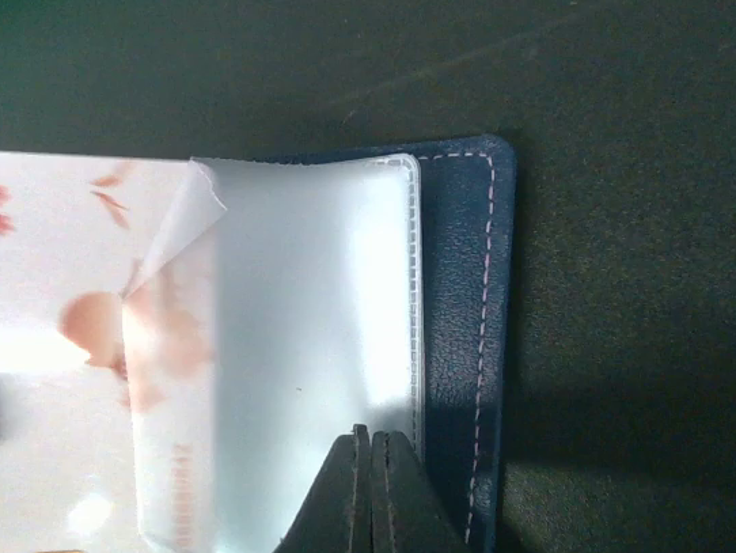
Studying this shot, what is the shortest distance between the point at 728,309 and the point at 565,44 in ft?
0.174

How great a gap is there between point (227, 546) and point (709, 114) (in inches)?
4.55

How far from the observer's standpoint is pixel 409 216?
97 mm

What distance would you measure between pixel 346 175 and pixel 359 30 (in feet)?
0.140

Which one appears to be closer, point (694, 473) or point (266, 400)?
point (694, 473)

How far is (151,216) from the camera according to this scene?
0.296 feet

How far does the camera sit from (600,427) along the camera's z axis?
0.278 ft

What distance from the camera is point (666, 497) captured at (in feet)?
0.259

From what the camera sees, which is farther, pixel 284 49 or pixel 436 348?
pixel 284 49

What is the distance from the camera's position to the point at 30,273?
0.283ft

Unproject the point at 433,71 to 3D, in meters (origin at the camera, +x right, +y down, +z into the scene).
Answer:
(0.014, -0.042, 0.110)

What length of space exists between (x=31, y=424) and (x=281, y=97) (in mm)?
89

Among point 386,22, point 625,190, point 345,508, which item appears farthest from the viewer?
point 386,22

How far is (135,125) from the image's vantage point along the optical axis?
0.161m

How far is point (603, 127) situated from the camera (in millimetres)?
91

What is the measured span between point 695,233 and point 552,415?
36 mm

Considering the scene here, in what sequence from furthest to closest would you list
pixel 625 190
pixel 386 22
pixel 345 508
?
pixel 386 22 → pixel 625 190 → pixel 345 508

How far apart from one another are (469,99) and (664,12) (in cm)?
3.5

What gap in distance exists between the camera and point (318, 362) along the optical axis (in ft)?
0.336

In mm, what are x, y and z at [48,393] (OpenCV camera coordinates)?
(-56, 21, 91)

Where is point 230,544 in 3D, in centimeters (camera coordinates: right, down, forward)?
(-2.8, 5.3, 10.5)

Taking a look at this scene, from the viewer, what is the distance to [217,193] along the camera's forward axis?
0.311 feet

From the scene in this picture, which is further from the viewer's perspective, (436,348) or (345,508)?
(436,348)
